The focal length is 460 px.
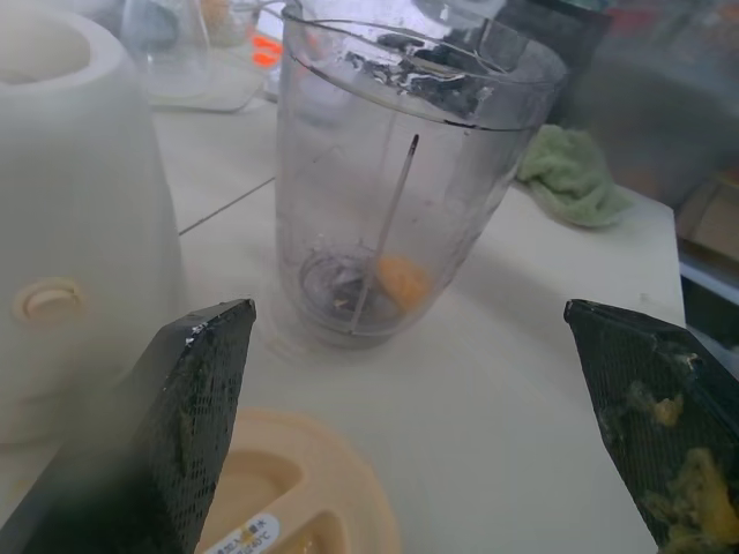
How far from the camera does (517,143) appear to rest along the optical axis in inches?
7.24

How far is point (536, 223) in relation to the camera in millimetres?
464

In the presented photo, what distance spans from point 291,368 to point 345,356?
0.034 m

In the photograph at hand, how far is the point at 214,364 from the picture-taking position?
74 mm

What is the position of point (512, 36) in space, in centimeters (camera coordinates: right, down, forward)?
(7.4, -12.7, 23.2)

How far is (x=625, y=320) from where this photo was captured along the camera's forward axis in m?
0.078

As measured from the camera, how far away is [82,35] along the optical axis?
177mm

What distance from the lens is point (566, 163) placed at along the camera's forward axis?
504mm

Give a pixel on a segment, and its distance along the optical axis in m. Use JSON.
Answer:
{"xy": [400, 282], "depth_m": 0.245}

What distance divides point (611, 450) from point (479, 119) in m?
0.127

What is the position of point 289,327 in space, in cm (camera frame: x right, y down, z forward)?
(-4.9, 2.8, 27.9)

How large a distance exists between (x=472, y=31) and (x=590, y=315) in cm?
21.2

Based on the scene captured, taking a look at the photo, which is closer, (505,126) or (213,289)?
(505,126)

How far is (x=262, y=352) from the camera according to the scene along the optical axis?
26.0 centimetres

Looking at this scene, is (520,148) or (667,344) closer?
(667,344)

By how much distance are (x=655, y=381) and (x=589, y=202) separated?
44.9 cm

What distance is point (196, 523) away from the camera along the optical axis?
0.224ft

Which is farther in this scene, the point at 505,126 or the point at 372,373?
the point at 372,373
